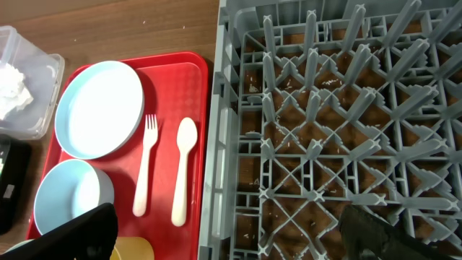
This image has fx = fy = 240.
closest to fingertips? the white plastic fork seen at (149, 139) / the bowl seen at (76, 188)
Use a full sentence. -> Checking the white plastic fork against the bowl seen at (76, 188), the one nearer my gripper is the white plastic fork.
